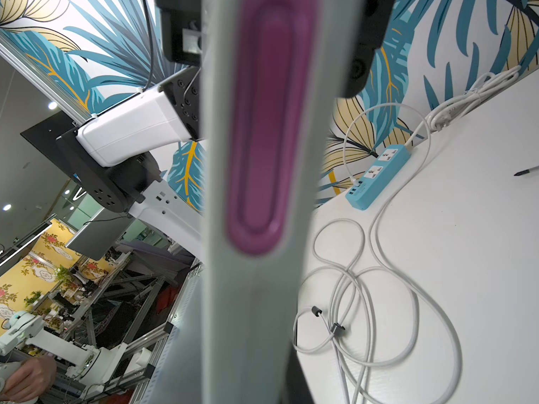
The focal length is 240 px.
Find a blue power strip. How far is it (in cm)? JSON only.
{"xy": [390, 162], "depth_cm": 51.3}
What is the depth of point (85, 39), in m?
0.57
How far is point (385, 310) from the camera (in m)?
0.35
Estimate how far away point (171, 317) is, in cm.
86.1
